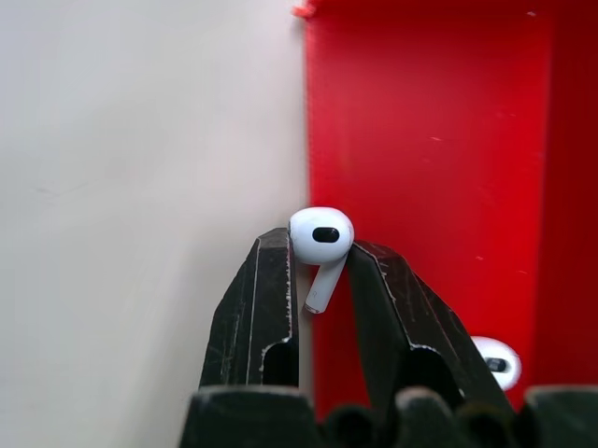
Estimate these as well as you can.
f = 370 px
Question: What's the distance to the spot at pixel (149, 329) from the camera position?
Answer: 101 millimetres

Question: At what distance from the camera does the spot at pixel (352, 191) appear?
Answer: 101 millimetres

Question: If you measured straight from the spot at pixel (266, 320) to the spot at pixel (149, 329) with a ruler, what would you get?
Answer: 55 millimetres

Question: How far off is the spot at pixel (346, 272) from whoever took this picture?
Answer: 99 millimetres

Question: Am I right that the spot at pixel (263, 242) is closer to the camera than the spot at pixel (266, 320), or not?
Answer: No

